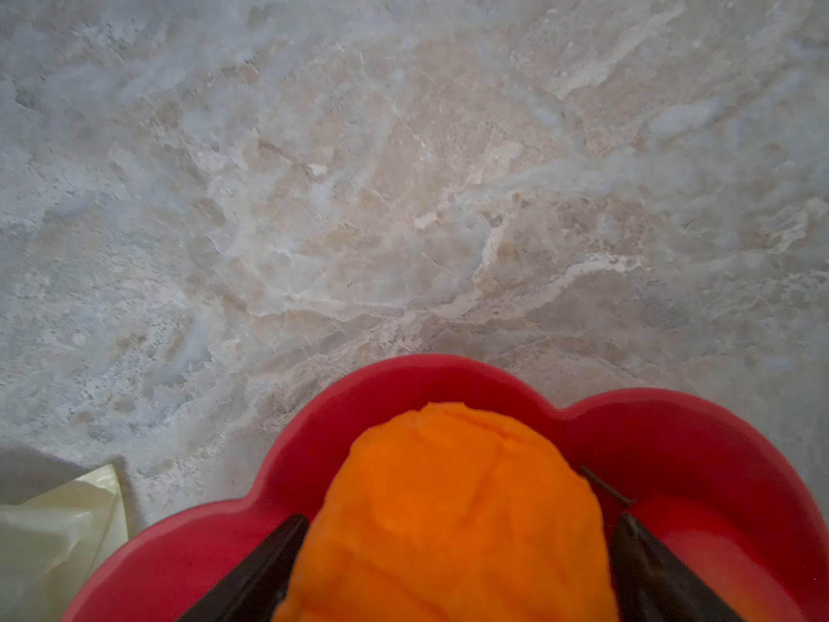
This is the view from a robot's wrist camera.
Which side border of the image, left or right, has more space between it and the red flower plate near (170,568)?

right

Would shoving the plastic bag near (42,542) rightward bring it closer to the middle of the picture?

yes

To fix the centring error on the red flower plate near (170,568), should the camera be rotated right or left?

left

